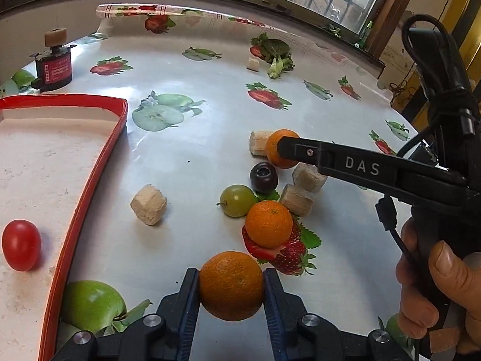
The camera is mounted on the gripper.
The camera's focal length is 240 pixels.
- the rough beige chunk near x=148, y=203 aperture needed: 2.4 cm.
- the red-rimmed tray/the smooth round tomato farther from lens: The red-rimmed tray.
